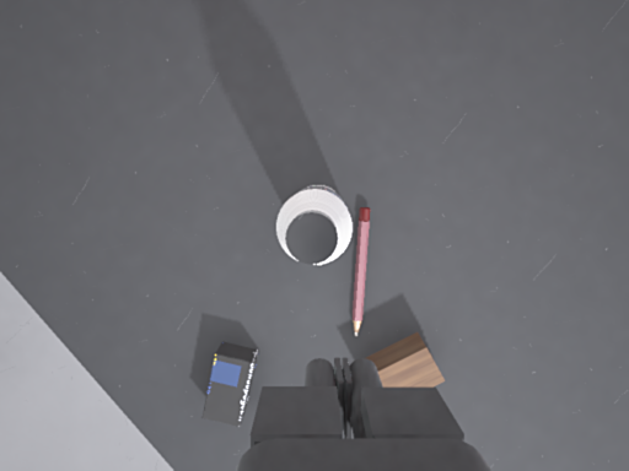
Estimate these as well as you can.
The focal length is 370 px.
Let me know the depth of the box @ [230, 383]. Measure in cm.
About 34.1 cm.

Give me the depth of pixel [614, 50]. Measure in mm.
Roughly 305 mm.

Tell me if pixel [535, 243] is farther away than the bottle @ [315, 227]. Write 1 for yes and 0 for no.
1

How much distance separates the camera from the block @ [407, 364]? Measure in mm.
The depth is 325 mm.

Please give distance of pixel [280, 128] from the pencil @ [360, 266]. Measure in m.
Best guess: 0.143 m.

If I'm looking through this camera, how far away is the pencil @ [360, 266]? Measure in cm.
Roughly 33.5 cm from the viewpoint.

